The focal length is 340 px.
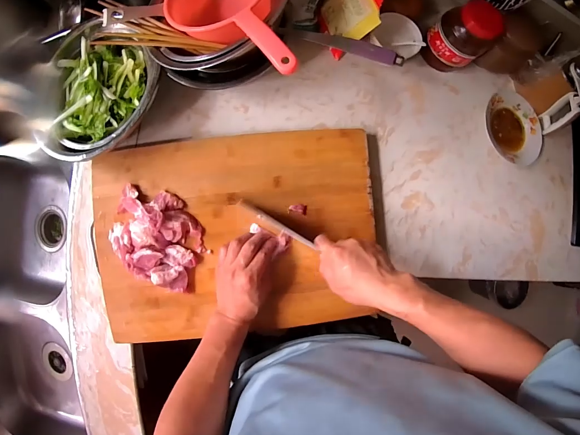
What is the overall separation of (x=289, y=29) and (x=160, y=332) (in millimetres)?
572

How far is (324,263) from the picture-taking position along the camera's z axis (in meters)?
0.437

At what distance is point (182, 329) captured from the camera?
0.503m

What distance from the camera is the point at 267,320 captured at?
50.9 centimetres

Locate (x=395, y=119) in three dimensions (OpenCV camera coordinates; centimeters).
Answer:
(18.5, -18.0, 58.0)

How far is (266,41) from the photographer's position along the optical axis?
1.207 ft

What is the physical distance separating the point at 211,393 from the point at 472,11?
0.672 m

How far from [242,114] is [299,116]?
95mm

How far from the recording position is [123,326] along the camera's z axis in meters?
0.513

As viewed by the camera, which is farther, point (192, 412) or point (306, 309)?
point (306, 309)

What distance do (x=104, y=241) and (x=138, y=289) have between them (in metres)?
0.096

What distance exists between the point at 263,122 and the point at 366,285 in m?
0.313

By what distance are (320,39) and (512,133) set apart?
1.388 feet

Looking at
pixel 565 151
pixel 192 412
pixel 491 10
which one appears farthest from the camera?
pixel 565 151

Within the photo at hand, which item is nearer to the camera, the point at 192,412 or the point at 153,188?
the point at 192,412

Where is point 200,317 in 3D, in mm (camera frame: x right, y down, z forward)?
(-144, 151, 505)

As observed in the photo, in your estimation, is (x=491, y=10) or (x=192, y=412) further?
(x=491, y=10)

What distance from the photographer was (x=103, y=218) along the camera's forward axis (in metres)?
0.503

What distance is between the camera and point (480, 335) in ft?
1.055

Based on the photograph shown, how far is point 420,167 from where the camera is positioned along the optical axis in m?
0.564

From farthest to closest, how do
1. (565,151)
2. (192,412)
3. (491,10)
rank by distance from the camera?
1. (565,151)
2. (491,10)
3. (192,412)

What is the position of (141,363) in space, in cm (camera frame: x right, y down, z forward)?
(-31.4, 28.3, 60.2)

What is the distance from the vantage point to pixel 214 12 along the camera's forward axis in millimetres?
479
